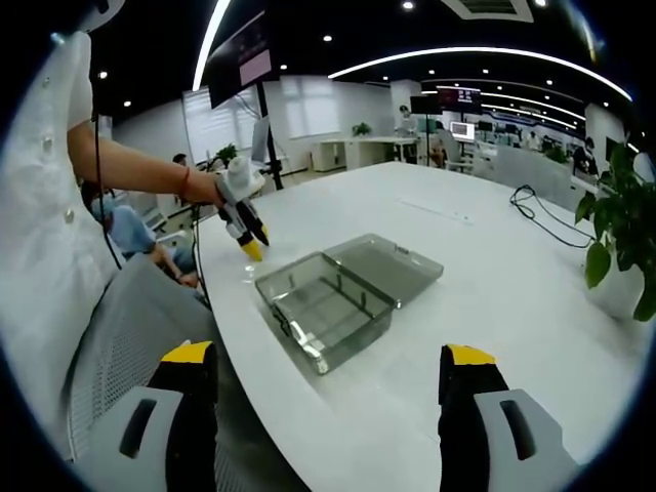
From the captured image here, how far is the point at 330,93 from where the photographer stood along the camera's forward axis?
470.6 cm

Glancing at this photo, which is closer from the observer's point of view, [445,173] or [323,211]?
[323,211]

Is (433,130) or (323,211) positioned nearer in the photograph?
(323,211)

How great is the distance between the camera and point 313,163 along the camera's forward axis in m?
5.044

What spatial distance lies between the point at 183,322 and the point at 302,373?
17.5cm

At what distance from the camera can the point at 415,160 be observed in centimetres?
394.5

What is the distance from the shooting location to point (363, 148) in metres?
3.667

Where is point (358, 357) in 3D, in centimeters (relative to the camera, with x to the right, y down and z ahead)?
(3.3, 12.1, 22.6)

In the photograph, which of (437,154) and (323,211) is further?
(437,154)

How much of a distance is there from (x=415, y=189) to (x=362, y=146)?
11.115 ft

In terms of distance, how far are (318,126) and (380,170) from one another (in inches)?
188.45

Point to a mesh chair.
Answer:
[123, 337]

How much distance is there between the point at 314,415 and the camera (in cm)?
16.9

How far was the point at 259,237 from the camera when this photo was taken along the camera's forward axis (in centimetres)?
45.8

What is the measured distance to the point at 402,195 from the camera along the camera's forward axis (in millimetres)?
678

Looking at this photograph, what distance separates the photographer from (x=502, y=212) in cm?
50.1

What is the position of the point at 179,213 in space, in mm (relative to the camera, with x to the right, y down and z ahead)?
(-3070, -771, 3664)

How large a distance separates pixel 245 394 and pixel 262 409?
3.1cm
